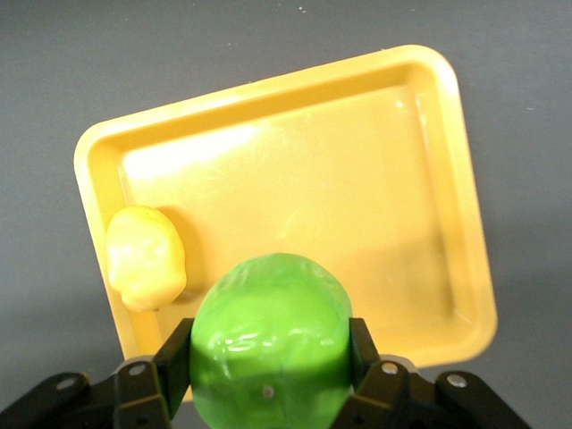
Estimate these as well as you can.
### Compare the green apple located at (270,340) with the surface at (328,160): which one is closer to the camera?
The green apple located at (270,340) is nearer the lens.

### Quick sanity check: the surface at (407,394) more than 4.5 centimeters out from the camera?
Yes

### What distance separates the green apple located at (270,340) from the surface at (127,308)?
About 23.2 centimeters.

### The surface at (407,394) to the surface at (548,205), how far?
Around 28.1 centimeters, point to point.

